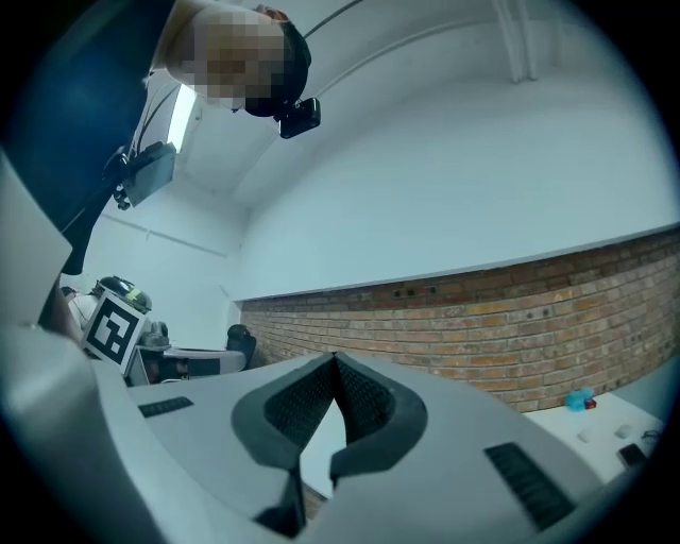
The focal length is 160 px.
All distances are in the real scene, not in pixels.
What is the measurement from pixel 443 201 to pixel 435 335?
2.145 feet

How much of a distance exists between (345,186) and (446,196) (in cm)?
72.7

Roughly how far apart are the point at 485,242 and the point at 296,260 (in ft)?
3.97

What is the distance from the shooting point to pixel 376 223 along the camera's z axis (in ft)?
2.88

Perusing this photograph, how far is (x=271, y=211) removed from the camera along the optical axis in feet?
6.35

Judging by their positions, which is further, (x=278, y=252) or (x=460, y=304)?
(x=278, y=252)

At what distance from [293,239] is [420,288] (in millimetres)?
1096

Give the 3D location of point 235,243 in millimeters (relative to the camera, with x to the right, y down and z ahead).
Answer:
(-1657, -531, 2355)

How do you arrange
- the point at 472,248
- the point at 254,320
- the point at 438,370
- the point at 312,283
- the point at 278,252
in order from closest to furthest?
1. the point at 472,248
2. the point at 438,370
3. the point at 312,283
4. the point at 278,252
5. the point at 254,320

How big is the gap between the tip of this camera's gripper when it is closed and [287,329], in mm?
1428

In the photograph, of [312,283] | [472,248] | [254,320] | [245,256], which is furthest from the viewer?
[245,256]

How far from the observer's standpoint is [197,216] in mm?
1878

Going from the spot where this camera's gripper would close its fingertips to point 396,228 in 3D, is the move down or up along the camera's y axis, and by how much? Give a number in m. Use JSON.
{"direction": "up", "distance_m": 0.300}

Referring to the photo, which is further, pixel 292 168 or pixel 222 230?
pixel 222 230

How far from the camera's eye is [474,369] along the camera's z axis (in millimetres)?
527

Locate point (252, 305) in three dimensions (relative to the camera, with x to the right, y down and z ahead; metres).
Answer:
(-1.120, 0.389, 1.980)

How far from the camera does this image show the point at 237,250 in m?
2.38

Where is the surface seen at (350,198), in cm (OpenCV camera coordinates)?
(9.5, -55.2, 106.7)

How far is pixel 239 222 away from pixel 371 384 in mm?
3063

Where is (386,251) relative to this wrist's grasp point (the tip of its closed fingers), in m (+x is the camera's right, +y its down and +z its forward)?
(0.263, -0.182, 0.699)

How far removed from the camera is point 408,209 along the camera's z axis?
77.0 centimetres

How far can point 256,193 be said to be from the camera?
2274 mm

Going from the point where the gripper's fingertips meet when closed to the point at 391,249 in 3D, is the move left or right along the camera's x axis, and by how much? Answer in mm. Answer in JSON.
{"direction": "right", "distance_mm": 286}

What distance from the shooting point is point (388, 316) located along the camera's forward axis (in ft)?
2.83

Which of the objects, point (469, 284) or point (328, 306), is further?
point (328, 306)

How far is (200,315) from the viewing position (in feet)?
5.88

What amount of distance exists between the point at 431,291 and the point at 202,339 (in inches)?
104.13
